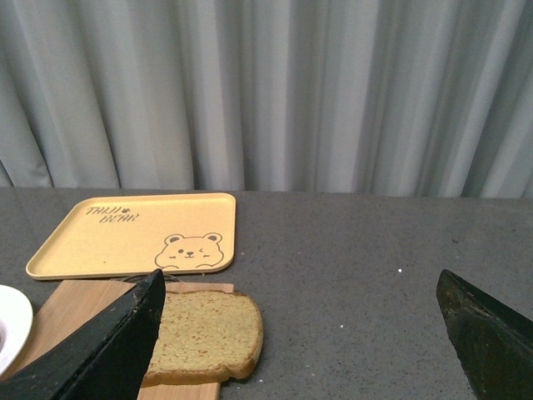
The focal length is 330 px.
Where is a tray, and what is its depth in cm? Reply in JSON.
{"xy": [180, 233], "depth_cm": 57.6}
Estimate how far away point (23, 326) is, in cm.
37.9
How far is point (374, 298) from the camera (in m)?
0.447
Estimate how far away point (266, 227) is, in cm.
59.5
